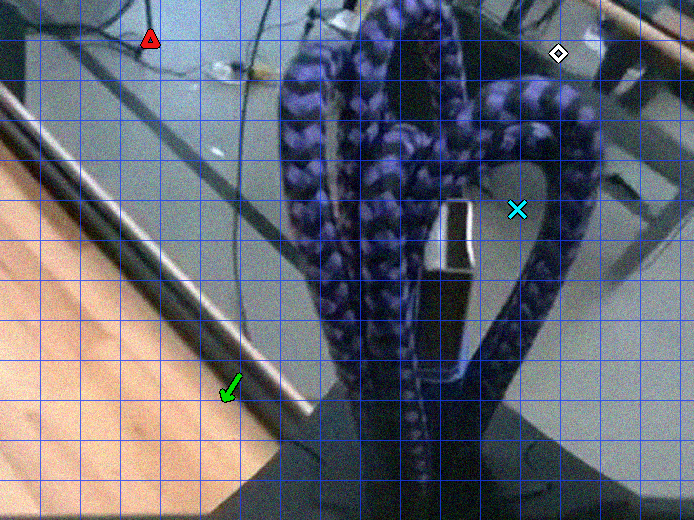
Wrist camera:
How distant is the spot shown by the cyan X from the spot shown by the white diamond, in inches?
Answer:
27.1
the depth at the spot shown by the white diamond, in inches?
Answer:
103.9
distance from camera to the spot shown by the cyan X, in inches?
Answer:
104.7
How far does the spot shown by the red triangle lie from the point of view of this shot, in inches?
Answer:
102.1
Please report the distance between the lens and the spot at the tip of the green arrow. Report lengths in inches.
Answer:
15.6
